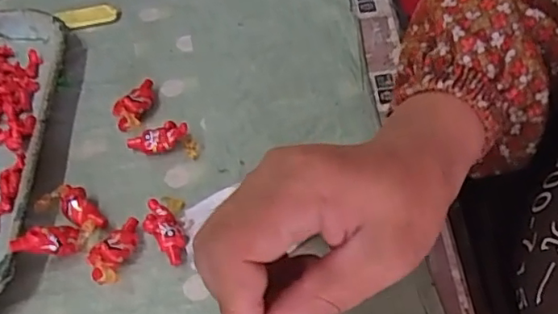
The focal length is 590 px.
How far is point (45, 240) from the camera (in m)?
0.341
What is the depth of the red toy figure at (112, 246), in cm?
35.3
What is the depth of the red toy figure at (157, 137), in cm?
39.8
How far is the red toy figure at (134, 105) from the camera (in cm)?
41.6
